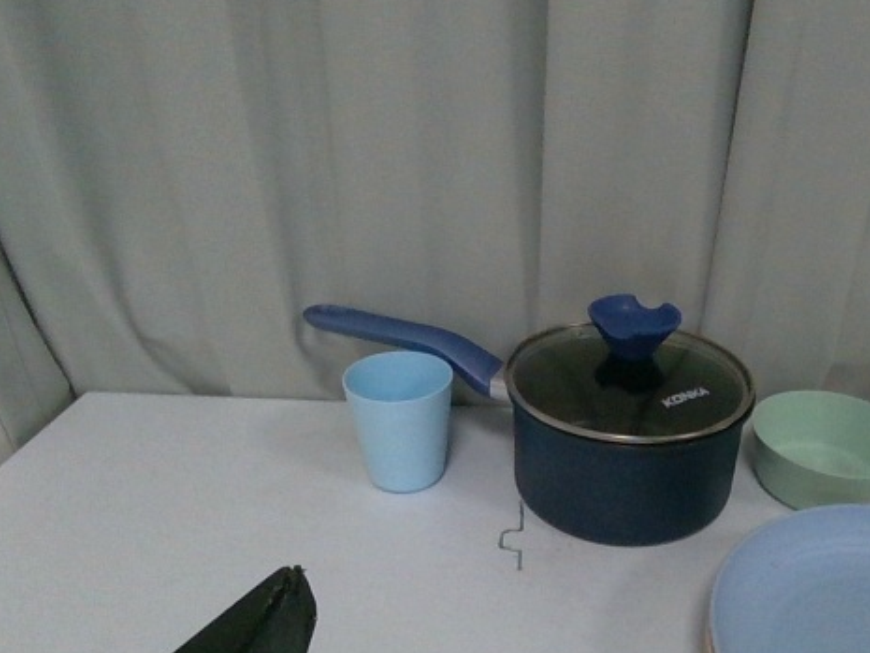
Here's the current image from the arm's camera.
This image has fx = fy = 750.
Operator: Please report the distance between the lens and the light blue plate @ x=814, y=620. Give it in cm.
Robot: 42.9cm.
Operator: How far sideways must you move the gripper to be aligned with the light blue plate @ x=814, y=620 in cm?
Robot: 15.4cm right.
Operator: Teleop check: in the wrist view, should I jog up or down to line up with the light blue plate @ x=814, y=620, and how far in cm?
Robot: 24.6cm down.
